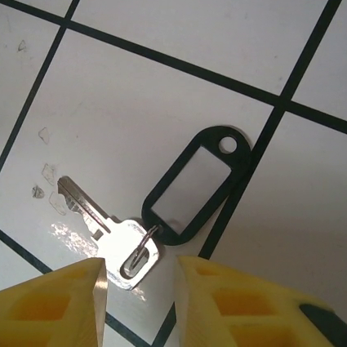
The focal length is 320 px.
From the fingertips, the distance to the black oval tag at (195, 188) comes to 3.9cm.
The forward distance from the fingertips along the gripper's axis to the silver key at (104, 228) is 3.4cm.
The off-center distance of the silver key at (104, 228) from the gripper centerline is 1.3cm left.
